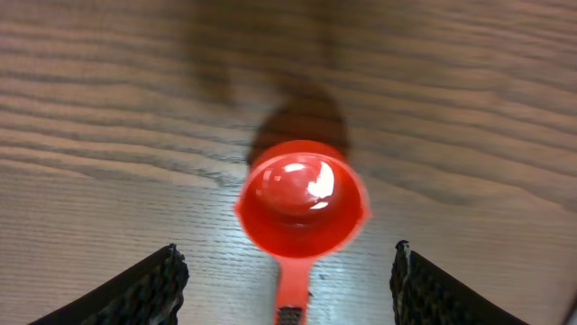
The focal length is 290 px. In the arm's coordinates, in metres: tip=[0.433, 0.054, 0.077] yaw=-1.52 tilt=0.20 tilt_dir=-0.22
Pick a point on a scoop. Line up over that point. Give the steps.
Scoop: pixel (302, 203)
Where the gripper would land: (282, 185)
Error right in the image ≈ 0.012 m
Error up in the image ≈ -0.012 m
Image right, in the arm's axes = (cos(yaw), sin(yaw)) = (cos(-1.52), sin(-1.52)) = (0.051, -0.999)
Image up, in the arm's axes = (-sin(yaw), cos(yaw)) = (0.999, 0.051)
Move = error right × image right + error up × image up = 0.012 × (0.051, -0.999) + (-0.012) × (0.999, 0.051) = (-0.011, -0.013) m
Target = tip + move = (0.433, 0.054) + (-0.011, -0.013) = (0.422, 0.041) m
Length of the move = √((-0.011)² + (-0.013)²) = 0.017 m
Already lined up (within 0.02 m)? 0.017 < 0.02, so yes
